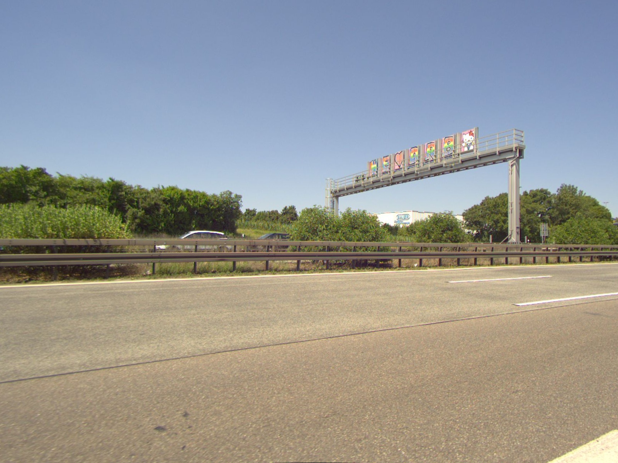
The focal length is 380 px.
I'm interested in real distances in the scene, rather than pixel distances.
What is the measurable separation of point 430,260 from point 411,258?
1.16m

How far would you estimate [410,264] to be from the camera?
59.1ft

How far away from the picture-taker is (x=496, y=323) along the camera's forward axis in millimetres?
6307

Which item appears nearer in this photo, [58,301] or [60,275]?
[58,301]

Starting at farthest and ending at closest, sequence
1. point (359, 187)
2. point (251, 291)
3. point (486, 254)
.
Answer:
point (359, 187) > point (486, 254) > point (251, 291)

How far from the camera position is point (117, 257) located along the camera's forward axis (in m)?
11.8

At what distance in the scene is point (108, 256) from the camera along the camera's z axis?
1170cm

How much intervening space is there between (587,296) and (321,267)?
8.73 metres

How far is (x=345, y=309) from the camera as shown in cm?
726

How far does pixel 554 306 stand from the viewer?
792 centimetres

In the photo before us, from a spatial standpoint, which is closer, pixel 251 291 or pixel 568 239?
pixel 251 291

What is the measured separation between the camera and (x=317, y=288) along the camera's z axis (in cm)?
985

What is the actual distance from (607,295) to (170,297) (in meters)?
10.8

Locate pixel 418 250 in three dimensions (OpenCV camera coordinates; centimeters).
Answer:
(517, 85, 1776)

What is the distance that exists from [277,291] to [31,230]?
760 centimetres

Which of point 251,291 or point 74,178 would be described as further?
point 74,178

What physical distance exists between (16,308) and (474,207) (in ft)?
260

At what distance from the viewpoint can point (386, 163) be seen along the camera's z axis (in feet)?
118

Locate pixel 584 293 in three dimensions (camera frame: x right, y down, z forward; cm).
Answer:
(729, 157, 989)

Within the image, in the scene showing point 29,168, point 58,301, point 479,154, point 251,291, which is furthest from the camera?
point 29,168

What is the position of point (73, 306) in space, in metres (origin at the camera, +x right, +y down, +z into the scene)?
(-4.39, 1.35, 7.22)

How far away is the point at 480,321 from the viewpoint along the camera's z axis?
646 centimetres

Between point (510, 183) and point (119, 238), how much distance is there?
2248 cm
